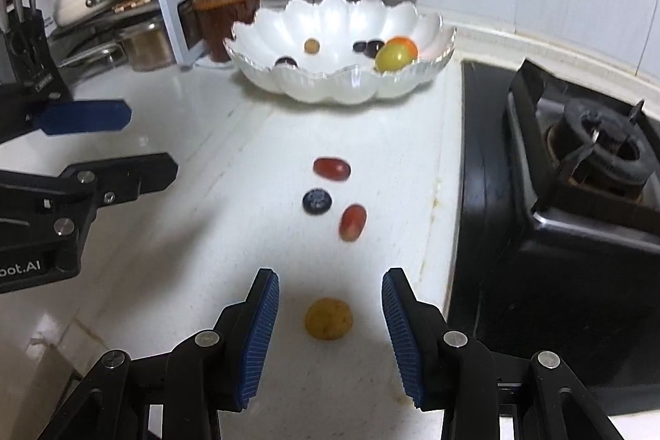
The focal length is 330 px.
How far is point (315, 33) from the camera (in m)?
0.458
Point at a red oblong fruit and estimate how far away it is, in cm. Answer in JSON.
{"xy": [353, 220], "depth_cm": 23.0}
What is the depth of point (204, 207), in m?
0.262
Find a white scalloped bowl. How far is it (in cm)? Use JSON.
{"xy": [338, 74], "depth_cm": 27.4}
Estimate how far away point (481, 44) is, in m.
0.441
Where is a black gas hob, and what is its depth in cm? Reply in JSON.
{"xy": [603, 236], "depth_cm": 20.1}
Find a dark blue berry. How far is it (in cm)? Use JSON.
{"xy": [318, 200], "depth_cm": 24.4}
